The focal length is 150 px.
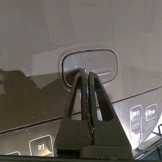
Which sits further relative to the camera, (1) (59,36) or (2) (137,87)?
(2) (137,87)

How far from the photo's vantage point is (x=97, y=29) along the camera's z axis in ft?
0.470

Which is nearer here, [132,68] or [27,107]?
[27,107]

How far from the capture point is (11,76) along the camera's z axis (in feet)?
0.366

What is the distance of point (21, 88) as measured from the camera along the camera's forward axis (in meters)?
0.116

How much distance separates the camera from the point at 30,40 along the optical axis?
11.6 cm

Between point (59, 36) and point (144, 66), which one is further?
point (144, 66)

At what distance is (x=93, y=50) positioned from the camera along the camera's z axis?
0.471ft

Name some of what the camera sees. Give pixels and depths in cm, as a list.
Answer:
- rectangular latch button (93, 64): 14.4 cm

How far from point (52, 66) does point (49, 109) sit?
3.7 centimetres

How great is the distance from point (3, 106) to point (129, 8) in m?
0.156

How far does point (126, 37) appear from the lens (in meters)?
0.160

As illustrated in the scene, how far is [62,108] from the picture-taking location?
0.432 ft

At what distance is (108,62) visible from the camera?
0.152 m

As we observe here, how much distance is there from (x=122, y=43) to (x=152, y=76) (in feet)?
0.200

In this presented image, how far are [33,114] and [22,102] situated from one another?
14mm

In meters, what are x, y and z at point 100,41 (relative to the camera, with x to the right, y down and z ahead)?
(0.019, -0.039, 0.146)

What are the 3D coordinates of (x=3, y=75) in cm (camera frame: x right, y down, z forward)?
(-6.0, -0.4, 10.9)
